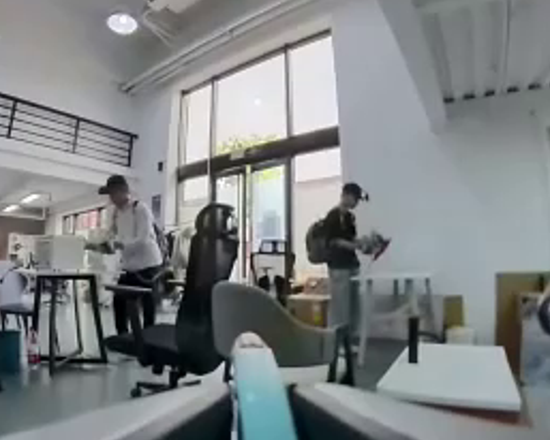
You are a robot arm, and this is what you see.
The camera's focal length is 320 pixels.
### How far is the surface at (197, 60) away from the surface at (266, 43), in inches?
I'd say 58.7 inches.

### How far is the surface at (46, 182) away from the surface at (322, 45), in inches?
I'd say 239.2 inches.

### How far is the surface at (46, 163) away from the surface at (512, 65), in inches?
I'd say 265.7 inches.

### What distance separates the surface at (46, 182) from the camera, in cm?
Roughly 594.3 centimetres.

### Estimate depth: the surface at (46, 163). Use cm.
Roughly 489.6 centimetres from the viewpoint.

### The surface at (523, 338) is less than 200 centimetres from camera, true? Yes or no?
no

